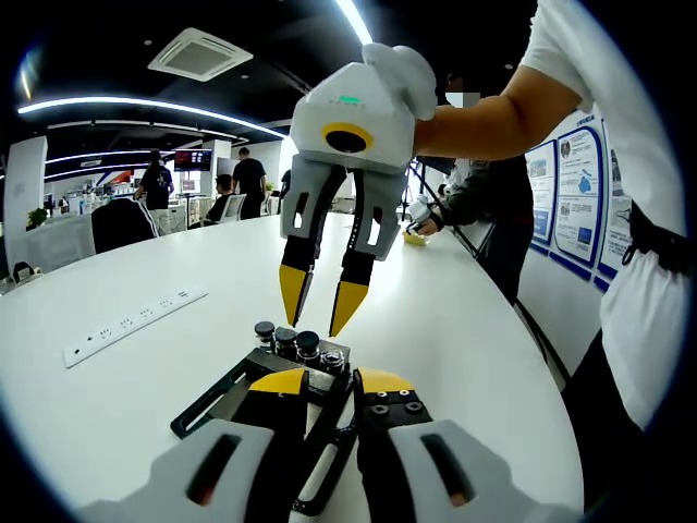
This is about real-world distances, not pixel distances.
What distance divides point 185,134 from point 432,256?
704.0 centimetres

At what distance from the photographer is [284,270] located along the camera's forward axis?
16.7cm

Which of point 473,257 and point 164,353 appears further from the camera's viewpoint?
point 473,257

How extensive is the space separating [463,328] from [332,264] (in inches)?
14.01

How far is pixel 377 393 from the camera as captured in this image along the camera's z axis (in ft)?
0.276

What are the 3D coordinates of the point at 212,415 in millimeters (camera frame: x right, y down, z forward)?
(-96, 114, 126)

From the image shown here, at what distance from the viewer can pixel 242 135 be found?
18.442 feet

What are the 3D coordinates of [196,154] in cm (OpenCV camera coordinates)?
(-210.5, -162.8, 261.9)

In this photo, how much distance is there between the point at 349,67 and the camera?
0.092 m

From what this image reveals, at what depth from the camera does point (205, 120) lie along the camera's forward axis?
4026mm

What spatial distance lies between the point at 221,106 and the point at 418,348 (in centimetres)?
532.4

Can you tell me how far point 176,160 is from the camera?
2.496 metres

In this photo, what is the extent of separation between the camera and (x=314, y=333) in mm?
188

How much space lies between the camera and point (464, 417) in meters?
0.160

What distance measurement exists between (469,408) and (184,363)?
30.9cm

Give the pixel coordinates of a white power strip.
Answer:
(137, 323)

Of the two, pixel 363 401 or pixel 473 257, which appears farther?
pixel 473 257

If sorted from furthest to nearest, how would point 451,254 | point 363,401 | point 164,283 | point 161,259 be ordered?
point 451,254, point 161,259, point 164,283, point 363,401
